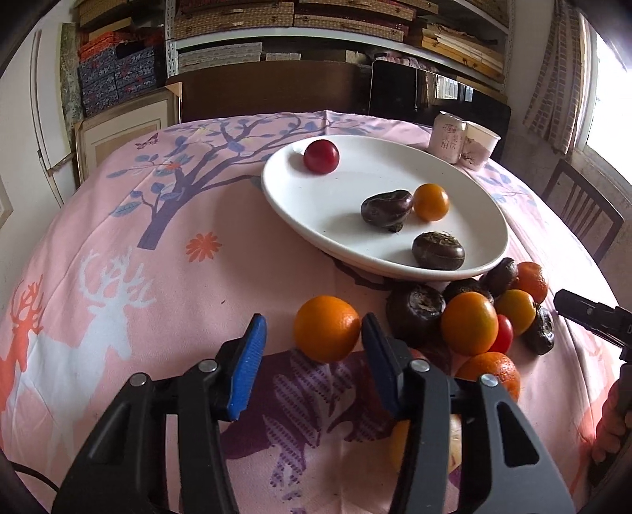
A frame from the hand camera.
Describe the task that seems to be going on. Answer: A gripper seems to be moving small fruits between the table and a plate.
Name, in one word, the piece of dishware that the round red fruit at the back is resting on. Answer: Plate
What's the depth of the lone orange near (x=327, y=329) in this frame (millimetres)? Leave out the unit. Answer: 111
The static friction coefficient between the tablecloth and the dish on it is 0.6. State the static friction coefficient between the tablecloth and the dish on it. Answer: The static friction coefficient between them is 0.6.
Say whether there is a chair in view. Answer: Yes, there is.
